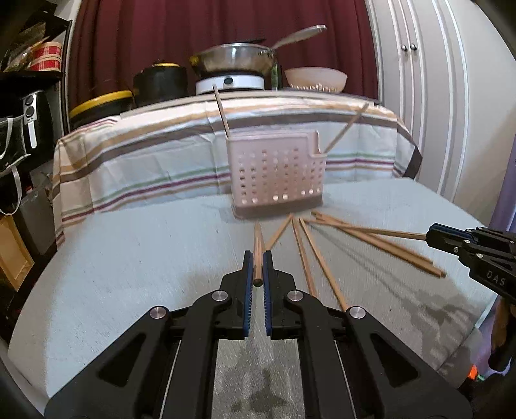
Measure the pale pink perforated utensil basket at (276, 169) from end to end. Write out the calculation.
Actual span ≈ 15.1 cm
Opposite edges: (274, 130), (282, 213)
Span in the image = sqrt((282 - 274)^2 + (213 - 130)^2) = 83 px
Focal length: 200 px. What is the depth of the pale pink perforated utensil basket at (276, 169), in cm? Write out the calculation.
Depth = focal length * actual span / span in the image = 200 * 15.1 / 83 = 36.4 cm
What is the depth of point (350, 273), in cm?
22.8
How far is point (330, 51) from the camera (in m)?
0.827
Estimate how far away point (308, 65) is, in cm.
87.9
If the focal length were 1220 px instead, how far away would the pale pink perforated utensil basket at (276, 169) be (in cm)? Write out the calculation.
Depth = focal length * actual span / span in the image = 1220 * 15.1 / 83 = 222.0 cm
